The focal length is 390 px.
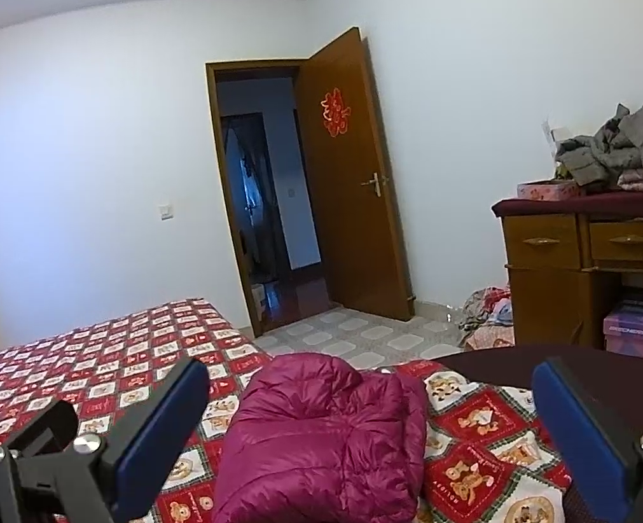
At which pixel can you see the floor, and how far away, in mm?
[417, 334], 2283 mm

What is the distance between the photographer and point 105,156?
228.6 cm

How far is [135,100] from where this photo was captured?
235.6 centimetres

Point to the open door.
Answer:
(361,178)

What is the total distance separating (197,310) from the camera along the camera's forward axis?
1.467 metres

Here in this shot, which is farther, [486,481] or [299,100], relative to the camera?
[299,100]

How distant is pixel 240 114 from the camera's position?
302.5 centimetres

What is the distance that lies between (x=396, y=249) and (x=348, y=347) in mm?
691

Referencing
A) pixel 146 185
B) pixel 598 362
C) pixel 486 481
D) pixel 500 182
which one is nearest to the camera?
pixel 486 481

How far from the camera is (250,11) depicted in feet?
8.806

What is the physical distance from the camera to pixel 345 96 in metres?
2.512

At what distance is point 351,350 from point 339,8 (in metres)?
2.419

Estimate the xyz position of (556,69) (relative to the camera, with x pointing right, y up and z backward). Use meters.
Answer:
(0.929, 0.784, -1.231)

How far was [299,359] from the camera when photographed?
0.515 meters

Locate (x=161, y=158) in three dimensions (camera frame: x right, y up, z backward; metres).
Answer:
(-1.119, 0.695, -2.481)

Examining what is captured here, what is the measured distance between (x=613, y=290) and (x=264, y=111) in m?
2.936

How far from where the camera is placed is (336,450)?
34.3 centimetres

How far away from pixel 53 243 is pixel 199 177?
44.77 inches

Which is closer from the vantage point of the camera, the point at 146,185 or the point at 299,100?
the point at 146,185
